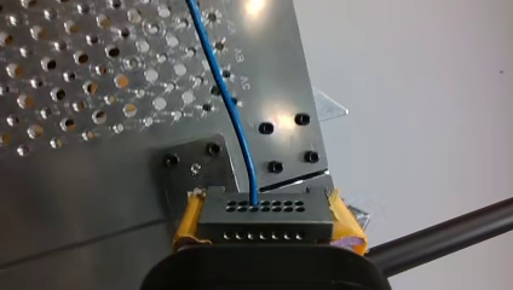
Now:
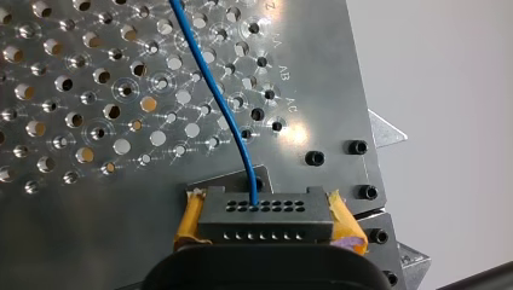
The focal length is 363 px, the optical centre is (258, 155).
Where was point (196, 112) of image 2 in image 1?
[163, 88]
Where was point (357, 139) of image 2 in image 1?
[302, 112]
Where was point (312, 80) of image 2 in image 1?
[263, 62]
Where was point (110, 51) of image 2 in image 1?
[88, 36]
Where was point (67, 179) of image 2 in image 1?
[53, 144]
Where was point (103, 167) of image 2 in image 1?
[83, 134]
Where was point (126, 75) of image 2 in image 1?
[101, 57]
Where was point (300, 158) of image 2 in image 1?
[254, 128]
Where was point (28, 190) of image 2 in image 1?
[20, 152]
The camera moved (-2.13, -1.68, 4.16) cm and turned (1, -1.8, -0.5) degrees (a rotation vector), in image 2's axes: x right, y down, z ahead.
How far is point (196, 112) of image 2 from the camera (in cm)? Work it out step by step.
Same point in image 1: (163, 88)
Lens distortion: small
With the camera's turn undone = (163, 88) rotated by (-1, 1.8, 0.5) degrees = (176, 94)
Shift in x = 176 - 196 = -20 px
Pixels from centre = 176 - 258 = -82 px
Depth = (focal length * move right - pixels from centre * move ahead) / shift = (363 * (-2.13) - (-82) * 4.16) / (-20) = (-773.19 - (-341.12)) / (-20) = -432.07 / (-20) = 21.6 cm
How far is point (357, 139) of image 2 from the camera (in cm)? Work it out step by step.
Same point in image 1: (302, 112)
Lens distortion: small
With the camera's turn undone = (302, 112) rotated by (-1, 1.8, 0.5) degrees = (314, 119)
Shift in x = 314 - 357 = -43 px
Pixels from centre = 314 - 258 = 56 px
Depth = (focal length * move right - pixels from centre * move ahead) / shift = (363 * (-2.13) - 56 * 4.16) / (-43) = (-773.19 - 232.96) / (-43) = -1006.15 / (-43) = 23.4 cm
